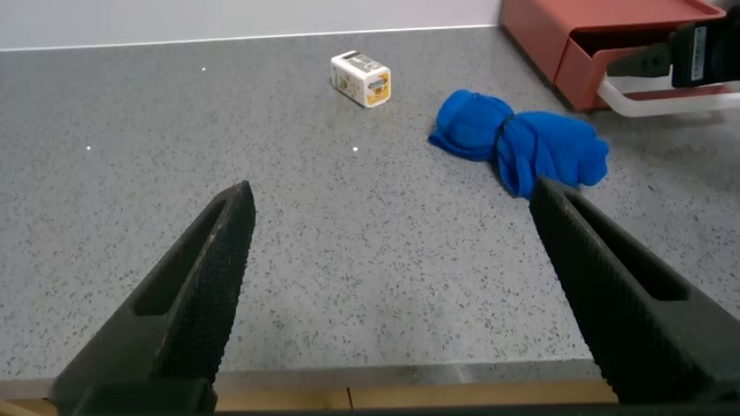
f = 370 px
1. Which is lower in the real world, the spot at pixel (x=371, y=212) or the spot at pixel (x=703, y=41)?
spot at pixel (x=371, y=212)
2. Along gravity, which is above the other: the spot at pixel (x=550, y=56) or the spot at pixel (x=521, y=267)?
spot at pixel (x=550, y=56)
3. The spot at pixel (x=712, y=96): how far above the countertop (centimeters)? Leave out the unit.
4.7
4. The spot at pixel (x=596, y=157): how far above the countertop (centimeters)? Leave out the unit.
4.3
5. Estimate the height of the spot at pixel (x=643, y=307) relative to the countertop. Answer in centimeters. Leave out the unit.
18.9
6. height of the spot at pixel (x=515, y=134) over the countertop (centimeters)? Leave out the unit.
4.5
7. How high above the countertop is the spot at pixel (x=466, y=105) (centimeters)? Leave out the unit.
4.5
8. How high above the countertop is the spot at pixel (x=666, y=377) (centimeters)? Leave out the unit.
18.5
